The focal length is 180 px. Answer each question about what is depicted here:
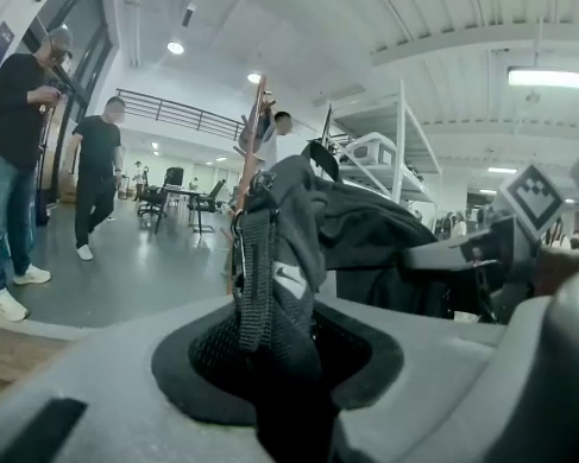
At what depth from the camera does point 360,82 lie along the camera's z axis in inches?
66.83

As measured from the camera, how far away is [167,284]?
4.641 feet

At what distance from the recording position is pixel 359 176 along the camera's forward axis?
4.640 feet

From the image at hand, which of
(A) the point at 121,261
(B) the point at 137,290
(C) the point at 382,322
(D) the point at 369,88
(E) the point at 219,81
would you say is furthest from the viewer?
(E) the point at 219,81

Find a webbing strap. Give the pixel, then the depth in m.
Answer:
[253, 276], 0.086 m

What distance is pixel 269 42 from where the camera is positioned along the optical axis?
10.689ft

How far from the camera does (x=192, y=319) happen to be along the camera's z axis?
74 mm

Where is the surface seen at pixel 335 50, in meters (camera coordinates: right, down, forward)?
(0.532, -1.851, 1.288)

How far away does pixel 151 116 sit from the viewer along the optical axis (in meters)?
3.972

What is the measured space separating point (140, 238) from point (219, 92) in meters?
5.811

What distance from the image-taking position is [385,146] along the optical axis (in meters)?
1.040

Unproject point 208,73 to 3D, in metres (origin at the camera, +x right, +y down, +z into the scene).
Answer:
(-2.710, -5.368, 4.314)

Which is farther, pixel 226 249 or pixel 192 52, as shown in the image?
pixel 192 52

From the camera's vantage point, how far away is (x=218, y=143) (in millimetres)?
5613

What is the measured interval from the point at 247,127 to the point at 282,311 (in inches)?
31.59

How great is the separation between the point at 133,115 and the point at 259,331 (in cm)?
687.7

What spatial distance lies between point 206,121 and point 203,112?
351 mm

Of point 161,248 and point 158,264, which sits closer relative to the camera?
point 158,264
